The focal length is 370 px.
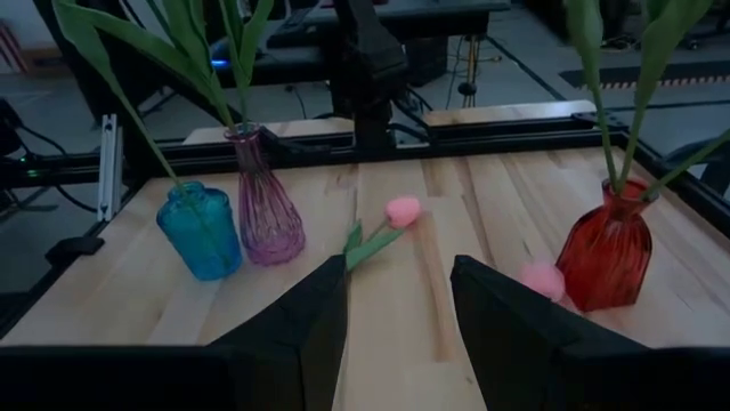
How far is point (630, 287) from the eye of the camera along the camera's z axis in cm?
30.4

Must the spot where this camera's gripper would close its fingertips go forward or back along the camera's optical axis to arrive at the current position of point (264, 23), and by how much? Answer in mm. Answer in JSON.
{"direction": "forward", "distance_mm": 149}

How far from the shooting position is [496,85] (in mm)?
3136

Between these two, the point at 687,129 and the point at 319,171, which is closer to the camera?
the point at 319,171

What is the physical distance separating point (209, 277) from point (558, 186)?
42.9cm

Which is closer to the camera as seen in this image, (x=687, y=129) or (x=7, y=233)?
(x=7, y=233)

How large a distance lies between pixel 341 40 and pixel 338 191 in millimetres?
203

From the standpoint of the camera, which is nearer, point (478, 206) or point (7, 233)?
point (478, 206)

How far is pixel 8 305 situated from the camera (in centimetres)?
38.6

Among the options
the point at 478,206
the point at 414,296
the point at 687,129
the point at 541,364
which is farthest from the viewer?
the point at 687,129

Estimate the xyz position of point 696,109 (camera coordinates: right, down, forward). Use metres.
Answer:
(2.177, -0.649, 2.438)

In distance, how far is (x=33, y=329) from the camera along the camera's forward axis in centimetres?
35.8

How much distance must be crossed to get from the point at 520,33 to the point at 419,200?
4.611m

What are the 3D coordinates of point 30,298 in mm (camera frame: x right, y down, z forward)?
(-359, 97, 390)

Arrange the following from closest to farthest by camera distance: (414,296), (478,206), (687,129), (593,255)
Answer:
(593,255) < (414,296) < (478,206) < (687,129)

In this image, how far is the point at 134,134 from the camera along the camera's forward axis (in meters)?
0.542

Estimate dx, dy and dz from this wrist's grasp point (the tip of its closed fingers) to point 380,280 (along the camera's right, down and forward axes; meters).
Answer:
(0.002, 0.054, 0.260)

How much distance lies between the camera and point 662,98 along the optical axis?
8.599 feet

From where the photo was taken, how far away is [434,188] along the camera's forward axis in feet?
1.610

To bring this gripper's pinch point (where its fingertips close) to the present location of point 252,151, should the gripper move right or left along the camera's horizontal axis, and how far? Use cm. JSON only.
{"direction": "left", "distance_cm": 11.8}

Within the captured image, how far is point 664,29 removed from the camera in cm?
17.9

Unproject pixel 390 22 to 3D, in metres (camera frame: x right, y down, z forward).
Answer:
(0.049, -0.404, 0.809)

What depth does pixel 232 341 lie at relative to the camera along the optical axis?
5.9 cm

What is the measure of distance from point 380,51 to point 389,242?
9.86 inches

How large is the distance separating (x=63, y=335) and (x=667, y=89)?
361.2 cm

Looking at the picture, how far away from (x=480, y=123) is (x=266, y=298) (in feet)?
1.386

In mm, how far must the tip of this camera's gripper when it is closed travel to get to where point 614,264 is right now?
265
